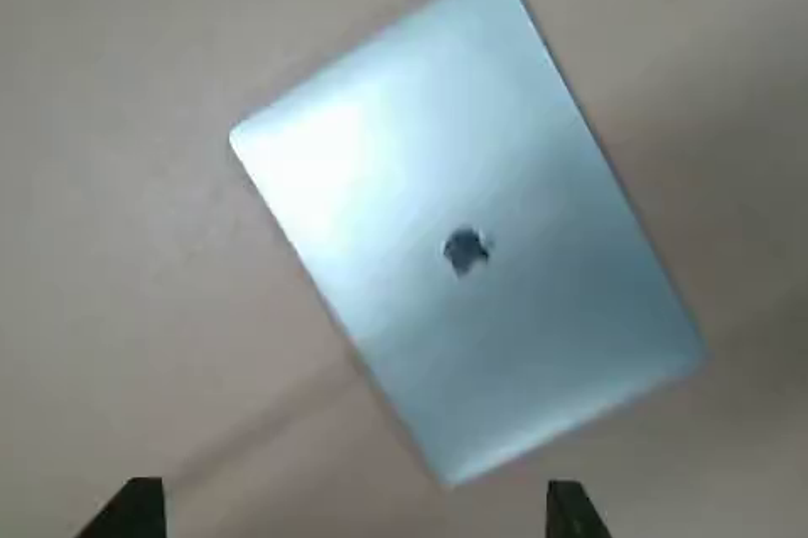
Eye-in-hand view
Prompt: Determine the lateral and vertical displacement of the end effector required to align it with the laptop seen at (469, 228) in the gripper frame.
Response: 5.6 centimetres to the right, 4.6 centimetres up

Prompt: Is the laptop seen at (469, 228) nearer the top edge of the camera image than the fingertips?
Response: Yes

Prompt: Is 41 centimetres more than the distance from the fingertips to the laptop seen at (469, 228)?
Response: Yes

